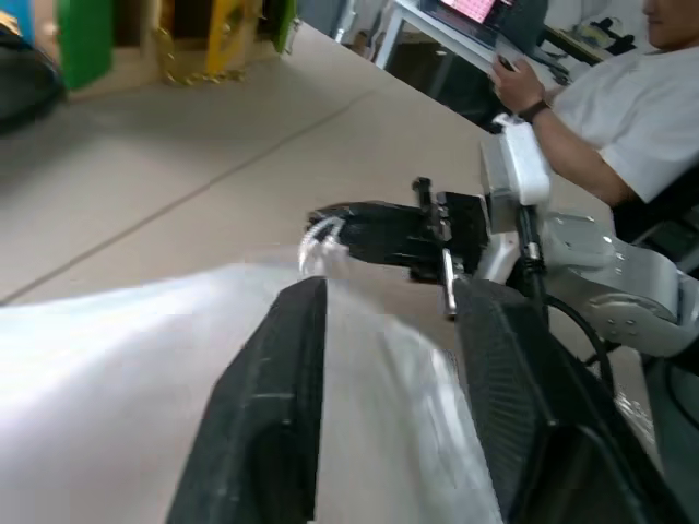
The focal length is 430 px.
closest to lens, the point at (175, 45) or the point at (105, 44):
The point at (105, 44).
the point at (286, 170) depth beyond the point at (557, 271):
12cm.
the point at (163, 33) camera distance:
37cm.
lens-to-point at (442, 467) distance:
24cm.
